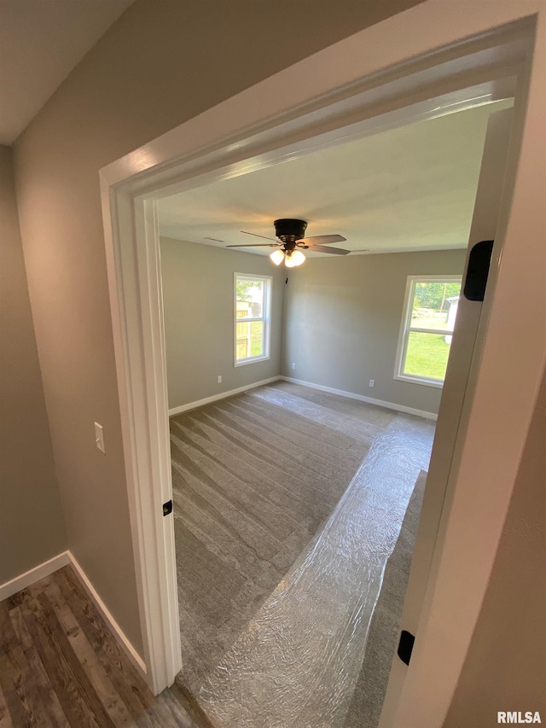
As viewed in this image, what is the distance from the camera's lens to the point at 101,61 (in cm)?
81

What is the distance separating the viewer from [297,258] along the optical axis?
8.37ft

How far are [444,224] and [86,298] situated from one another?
281 cm

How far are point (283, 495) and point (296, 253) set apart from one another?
216 cm

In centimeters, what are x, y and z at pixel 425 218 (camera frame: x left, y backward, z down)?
(-124, -231, -119)

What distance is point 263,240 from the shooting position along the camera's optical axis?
3.59m

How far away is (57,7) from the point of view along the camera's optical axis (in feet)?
2.27

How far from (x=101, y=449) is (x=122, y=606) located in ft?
2.68

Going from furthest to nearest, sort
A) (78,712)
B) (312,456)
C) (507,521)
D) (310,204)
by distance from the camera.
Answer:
(312,456)
(310,204)
(78,712)
(507,521)

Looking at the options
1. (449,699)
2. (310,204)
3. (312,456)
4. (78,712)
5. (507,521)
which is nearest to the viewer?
(507,521)

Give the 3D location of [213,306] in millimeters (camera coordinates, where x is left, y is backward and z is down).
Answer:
(894, -4258, -861)

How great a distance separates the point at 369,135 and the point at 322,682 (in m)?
2.07

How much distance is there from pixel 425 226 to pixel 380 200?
3.11 feet

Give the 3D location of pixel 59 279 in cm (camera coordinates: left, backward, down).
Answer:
(92, -122, -36)

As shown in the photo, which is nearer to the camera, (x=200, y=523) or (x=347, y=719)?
(x=347, y=719)

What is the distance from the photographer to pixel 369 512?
7.76 ft

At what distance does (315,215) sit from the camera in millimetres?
2316

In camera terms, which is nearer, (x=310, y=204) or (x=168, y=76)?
(x=168, y=76)

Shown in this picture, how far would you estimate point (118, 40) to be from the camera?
0.75 m

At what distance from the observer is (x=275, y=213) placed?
90.5 inches

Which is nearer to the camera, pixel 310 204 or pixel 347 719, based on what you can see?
pixel 347 719

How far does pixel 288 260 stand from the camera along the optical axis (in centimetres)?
260

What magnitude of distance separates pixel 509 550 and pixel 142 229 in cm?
111
